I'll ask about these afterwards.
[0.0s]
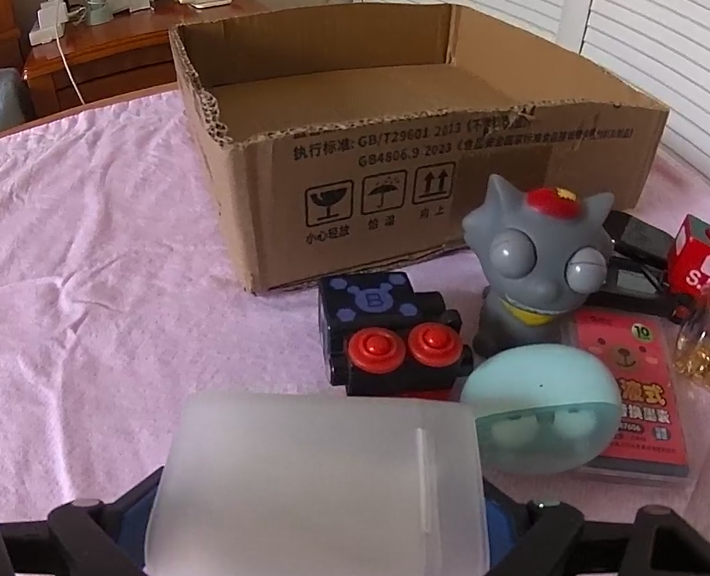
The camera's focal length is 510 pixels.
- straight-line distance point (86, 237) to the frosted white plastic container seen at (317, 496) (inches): 8.3
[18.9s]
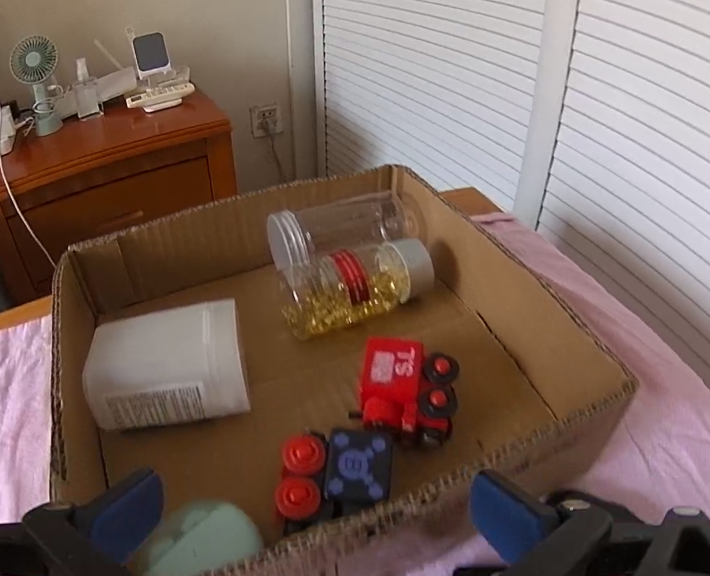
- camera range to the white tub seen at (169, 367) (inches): 9.3
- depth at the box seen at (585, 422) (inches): 7.5
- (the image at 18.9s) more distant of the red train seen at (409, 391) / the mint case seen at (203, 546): red train
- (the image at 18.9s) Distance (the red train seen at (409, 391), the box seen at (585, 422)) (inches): 3.4
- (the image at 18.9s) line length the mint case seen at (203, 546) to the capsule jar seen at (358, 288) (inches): 6.5
